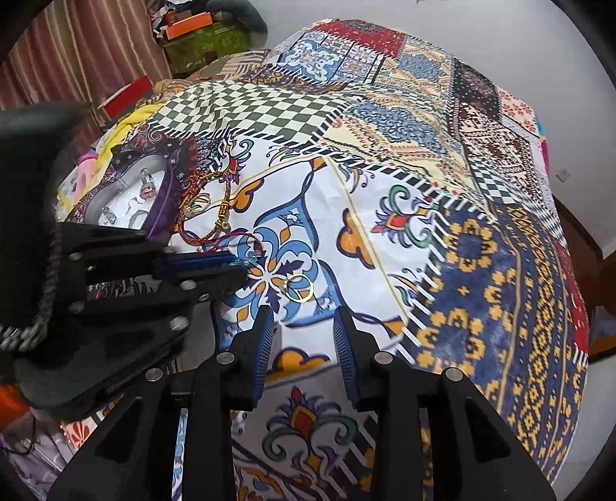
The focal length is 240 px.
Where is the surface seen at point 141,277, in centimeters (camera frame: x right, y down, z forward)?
(-12.5, 1.8, 15.8)

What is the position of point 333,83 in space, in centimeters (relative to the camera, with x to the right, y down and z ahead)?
(6.6, -33.6, 37.6)

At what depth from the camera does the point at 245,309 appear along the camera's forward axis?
0.150 metres

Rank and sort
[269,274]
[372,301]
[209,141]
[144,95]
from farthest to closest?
[144,95] → [209,141] → [269,274] → [372,301]

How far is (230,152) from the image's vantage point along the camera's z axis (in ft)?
0.623

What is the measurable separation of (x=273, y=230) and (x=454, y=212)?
135 mm

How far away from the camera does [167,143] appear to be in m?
0.232

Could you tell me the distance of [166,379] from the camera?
0.061m

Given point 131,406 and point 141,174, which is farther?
point 141,174

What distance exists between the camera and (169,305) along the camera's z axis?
0.099 metres

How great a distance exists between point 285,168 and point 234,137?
0.067 meters

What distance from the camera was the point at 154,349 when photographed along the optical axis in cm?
7.6

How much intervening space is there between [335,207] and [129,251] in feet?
0.441

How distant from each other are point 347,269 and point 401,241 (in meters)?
0.041

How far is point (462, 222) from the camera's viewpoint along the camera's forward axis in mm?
143

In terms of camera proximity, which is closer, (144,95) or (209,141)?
(209,141)

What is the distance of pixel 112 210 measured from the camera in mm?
167
